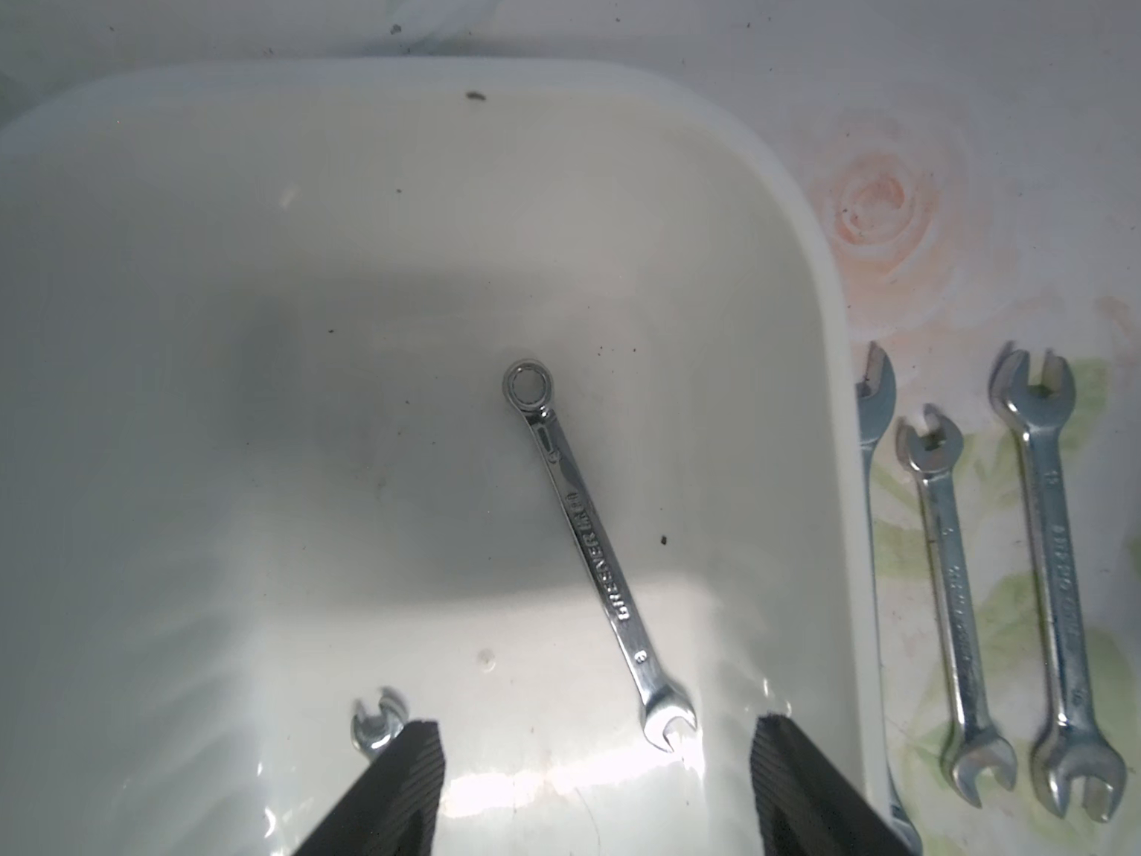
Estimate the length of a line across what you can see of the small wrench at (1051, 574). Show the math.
Real size ~ 14.1 cm
Opposite edges: (1021, 350), (1079, 777)
Size in pixels = sqrt((1079 - 1021)**2 + (777 - 350)**2) = 431 px
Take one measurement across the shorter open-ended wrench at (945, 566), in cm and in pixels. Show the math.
Real size ~ 10.9 cm
Opposite edges: (924, 437), (980, 772)
Size in pixels = sqrt((980 - 924)**2 + (772 - 437)**2) = 340 px
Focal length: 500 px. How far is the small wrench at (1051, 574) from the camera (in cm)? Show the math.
Distance from the camera = focal length * real size / size in pixels = 500 * 14.1 / 431 = 16.4 cm
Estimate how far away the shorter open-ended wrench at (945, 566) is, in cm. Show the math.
Distance from the camera = focal length * real size / size in pixels = 500 * 10.9 / 340 = 16.0 cm
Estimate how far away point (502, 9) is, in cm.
15.2
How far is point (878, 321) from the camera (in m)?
0.166
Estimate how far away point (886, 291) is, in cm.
16.6
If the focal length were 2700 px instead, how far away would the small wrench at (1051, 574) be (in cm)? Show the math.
Distance from the camera = focal length * real size / size in pixels = 2700 * 14.1 / 431 = 88.3 cm
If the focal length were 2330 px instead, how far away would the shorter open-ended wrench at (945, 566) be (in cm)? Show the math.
Distance from the camera = focal length * real size / size in pixels = 2330 * 10.9 / 340 = 74.7 cm
